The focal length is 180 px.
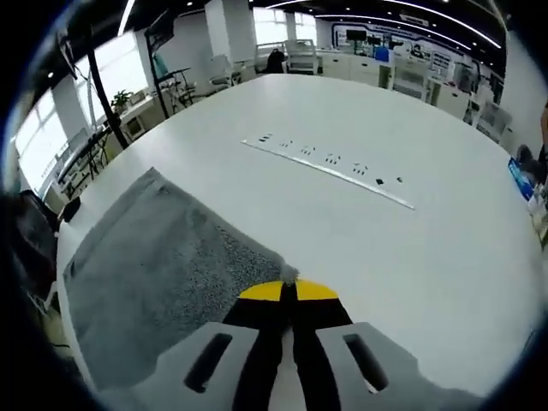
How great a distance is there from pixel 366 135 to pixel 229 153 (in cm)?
24.4

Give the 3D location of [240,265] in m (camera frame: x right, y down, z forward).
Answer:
(-0.038, 0.058, 0.151)

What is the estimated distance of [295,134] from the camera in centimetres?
30.5

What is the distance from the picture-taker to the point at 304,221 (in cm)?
18.6

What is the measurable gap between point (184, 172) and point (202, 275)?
0.192 meters

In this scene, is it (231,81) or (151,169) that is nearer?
(151,169)

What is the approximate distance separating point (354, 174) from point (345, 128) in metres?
0.137

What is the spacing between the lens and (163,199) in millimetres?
225

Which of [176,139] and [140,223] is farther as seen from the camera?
[176,139]

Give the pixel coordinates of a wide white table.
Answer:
(445, 257)

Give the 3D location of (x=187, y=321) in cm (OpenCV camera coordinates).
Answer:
(-8.4, 10.6, 11.5)

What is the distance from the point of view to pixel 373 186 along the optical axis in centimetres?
20.9

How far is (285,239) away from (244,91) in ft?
2.050

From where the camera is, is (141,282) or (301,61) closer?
(141,282)

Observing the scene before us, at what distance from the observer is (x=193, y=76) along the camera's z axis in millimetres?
3073

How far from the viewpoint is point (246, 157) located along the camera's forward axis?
10.77 inches

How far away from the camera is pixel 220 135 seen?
1.112 feet

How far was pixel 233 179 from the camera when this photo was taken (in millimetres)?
241
